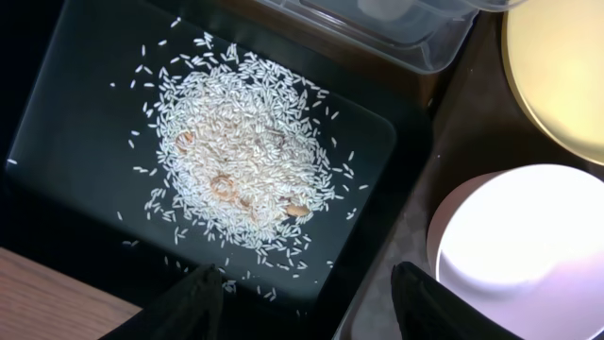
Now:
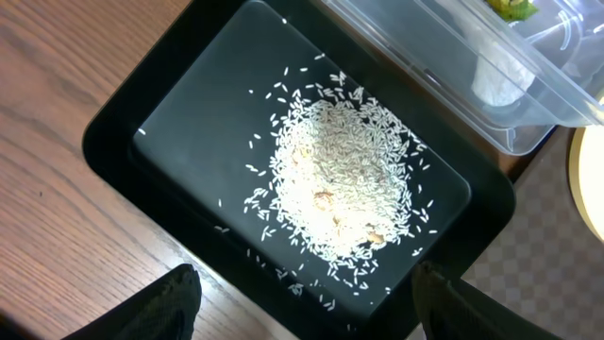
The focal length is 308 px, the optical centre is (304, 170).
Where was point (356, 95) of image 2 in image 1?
[230, 55]
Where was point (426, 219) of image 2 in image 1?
[351, 175]
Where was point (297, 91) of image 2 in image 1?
[163, 69]
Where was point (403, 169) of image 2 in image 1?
[308, 125]
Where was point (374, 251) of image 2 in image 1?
[301, 226]
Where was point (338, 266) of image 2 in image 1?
[267, 252]
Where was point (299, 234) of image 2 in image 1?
[214, 227]
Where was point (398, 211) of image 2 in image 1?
[316, 173]
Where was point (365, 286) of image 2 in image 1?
[303, 266]
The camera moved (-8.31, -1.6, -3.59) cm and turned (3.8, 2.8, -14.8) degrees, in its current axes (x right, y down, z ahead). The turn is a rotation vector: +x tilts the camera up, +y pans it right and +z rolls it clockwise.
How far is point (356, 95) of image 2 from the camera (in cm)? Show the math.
Match in image 1: (230, 55)
Lens distortion: small
Without the rotation = (230, 55) rotated by (-3.8, -2.8, 14.8) degrees = (245, 60)
Parallax in x = 245 - 356 = -111 px
Pixels from centre = 245 - 304 = -59 px
Depth = (focal length * move right - pixels from centre * move ahead) / parallax = (308 * (-8.31) - (-59) * (-3.59)) / (-111) = (-2559.48 - 211.81) / (-111) = -2771.29 / (-111) = 25.0 cm
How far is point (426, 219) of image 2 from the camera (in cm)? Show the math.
Match in image 1: (351, 175)
Lens distortion: small
Without the rotation = (351, 175) rotated by (-3.8, -2.8, 14.8) degrees = (331, 205)
Parallax in x = 331 - 426 = -95 px
Pixels from centre = 331 - 304 = 27 px
Depth = (focal length * move right - pixels from centre * move ahead) / parallax = (308 * (-8.31) - 27 * (-3.59)) / (-95) = (-2559.48 - (-96.93)) / (-95) = -2462.55 / (-95) = 25.9 cm
